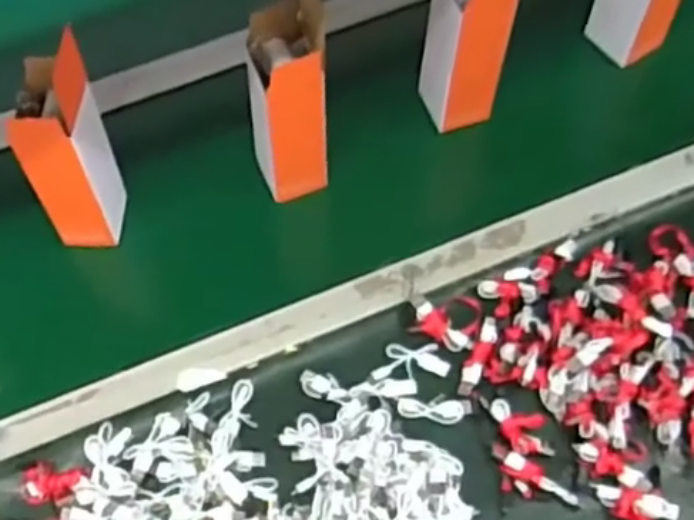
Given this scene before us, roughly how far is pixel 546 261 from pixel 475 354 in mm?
119

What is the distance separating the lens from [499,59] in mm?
853

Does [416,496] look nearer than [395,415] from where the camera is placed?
Yes

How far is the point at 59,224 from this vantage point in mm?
821

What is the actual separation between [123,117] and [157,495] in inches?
16.89

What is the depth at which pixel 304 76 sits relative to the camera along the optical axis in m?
0.736

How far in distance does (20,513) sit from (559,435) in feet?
1.557

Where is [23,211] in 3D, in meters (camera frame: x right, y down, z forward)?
(-0.371, -0.056, 0.969)

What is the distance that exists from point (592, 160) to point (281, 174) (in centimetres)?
44.9

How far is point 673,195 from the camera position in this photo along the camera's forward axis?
0.882 m

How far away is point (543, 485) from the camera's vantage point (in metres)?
0.742

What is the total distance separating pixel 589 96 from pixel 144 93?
0.524 m

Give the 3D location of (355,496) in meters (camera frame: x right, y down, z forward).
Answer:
(0.006, 0.190, 0.695)

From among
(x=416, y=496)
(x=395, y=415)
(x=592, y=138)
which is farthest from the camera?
(x=592, y=138)

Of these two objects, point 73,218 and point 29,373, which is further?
point 29,373

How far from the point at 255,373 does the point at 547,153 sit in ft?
1.607

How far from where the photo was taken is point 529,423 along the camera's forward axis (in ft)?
2.510

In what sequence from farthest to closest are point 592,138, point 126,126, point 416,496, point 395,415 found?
point 592,138
point 126,126
point 395,415
point 416,496

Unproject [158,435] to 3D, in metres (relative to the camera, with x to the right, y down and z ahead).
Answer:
(-0.166, 0.154, 0.748)

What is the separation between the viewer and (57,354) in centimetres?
101.9

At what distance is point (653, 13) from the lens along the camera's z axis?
911 millimetres

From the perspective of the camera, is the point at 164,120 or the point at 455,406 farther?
the point at 164,120

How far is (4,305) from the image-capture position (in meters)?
1.007
